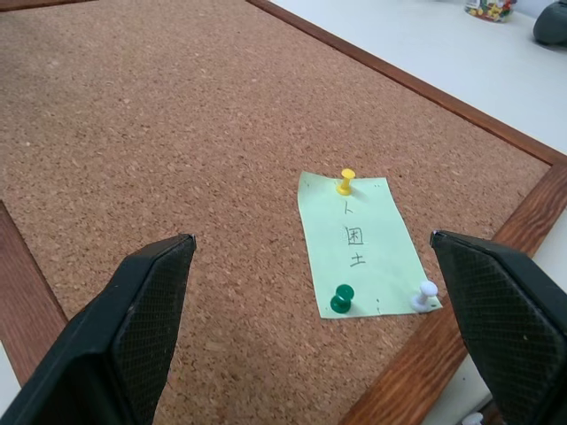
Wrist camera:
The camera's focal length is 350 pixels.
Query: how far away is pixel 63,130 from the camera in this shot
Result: Pixel 63,130 is at a depth of 18.3 cm.
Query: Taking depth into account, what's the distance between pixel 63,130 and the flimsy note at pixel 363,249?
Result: Straight-line distance, pixel 63,130 to the flimsy note at pixel 363,249: 16.5 cm.
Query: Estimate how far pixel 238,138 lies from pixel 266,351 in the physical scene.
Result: The distance separating pixel 266,351 and pixel 238,138 is roughly 11.9 cm.
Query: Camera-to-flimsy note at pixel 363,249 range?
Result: The estimated depth of the flimsy note at pixel 363,249 from the camera is 15.6 cm.
